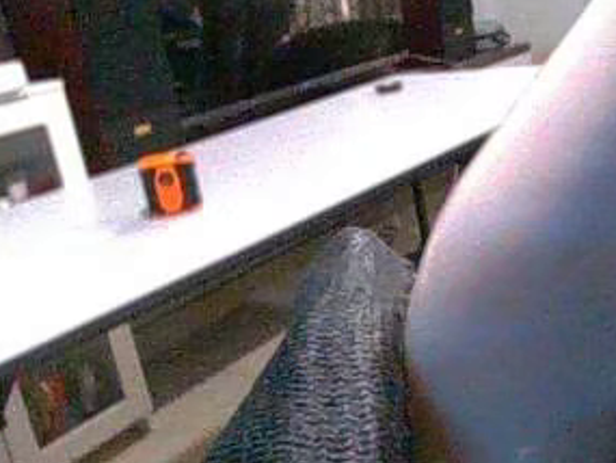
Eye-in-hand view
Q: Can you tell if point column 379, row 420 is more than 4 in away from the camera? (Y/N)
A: N.
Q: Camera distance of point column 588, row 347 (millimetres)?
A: Close to 64 mm.
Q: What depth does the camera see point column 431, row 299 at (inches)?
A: Its depth is about 2.8 in.
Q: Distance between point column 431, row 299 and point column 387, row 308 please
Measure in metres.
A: I get 0.007 m.
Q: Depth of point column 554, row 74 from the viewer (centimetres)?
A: 6.9 cm.
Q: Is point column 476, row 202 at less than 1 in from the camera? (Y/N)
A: N.
